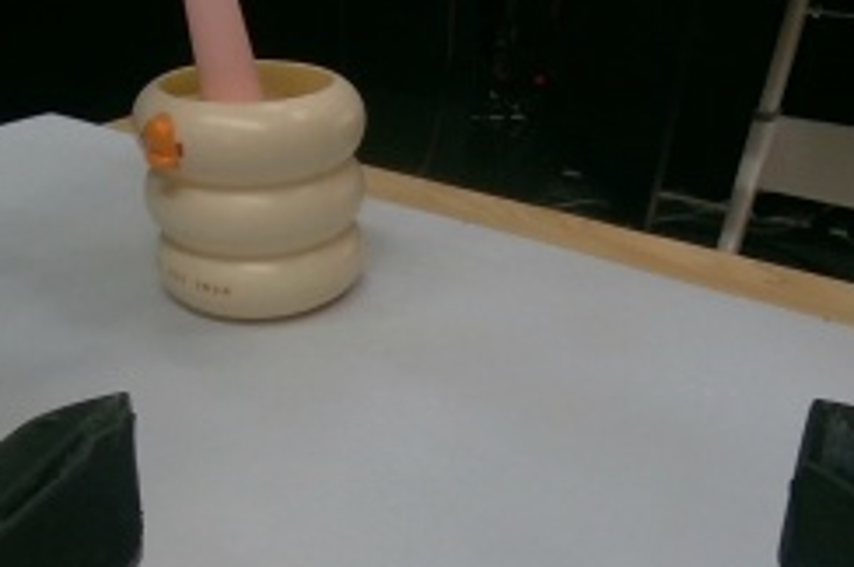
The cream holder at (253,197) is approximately 94 mm in width.
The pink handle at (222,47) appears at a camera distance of 318 mm.
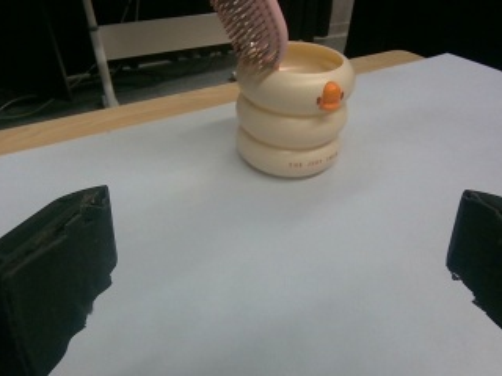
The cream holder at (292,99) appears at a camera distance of 264 mm.
